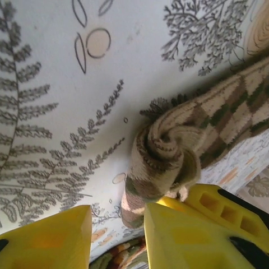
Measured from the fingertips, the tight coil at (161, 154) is 3 cm away.
